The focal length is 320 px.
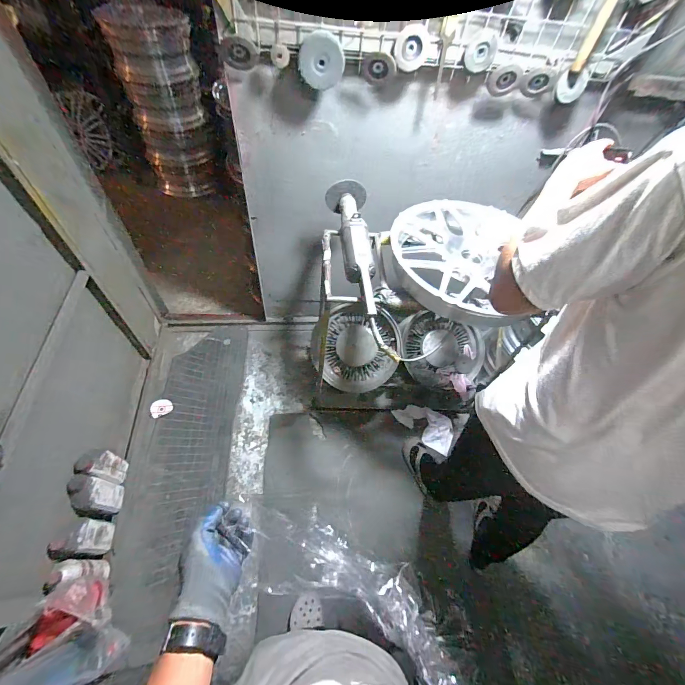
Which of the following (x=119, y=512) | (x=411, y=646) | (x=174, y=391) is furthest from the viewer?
(x=174, y=391)

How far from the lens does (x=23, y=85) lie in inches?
30.90

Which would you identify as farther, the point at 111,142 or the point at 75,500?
the point at 111,142

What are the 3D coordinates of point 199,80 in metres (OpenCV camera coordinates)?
(-0.771, -1.409, 1.723)

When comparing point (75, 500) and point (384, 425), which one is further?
point (384, 425)

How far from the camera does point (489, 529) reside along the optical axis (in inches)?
44.31

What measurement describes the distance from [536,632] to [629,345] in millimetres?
1135

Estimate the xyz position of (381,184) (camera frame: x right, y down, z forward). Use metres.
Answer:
(0.141, -0.561, 1.141)

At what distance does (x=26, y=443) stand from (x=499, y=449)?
110.2 centimetres

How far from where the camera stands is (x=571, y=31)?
0.796m

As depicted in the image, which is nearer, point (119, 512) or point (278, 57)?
point (278, 57)

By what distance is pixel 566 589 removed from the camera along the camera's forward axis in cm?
109.4

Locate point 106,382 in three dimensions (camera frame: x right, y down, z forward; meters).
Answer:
(-0.851, 0.144, 1.155)

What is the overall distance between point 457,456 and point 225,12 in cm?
148.2

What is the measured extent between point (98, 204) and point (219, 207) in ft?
4.104

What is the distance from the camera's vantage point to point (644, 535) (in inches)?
43.97

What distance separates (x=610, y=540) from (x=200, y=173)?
2.727m

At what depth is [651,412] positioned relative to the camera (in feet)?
1.415

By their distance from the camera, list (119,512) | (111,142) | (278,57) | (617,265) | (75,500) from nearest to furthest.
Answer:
1. (617,265)
2. (278,57)
3. (75,500)
4. (119,512)
5. (111,142)

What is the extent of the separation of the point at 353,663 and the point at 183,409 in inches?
44.50

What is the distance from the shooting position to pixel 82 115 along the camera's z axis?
1801 millimetres

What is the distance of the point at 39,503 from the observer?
0.810 m

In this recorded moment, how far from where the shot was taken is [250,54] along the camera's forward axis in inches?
31.00
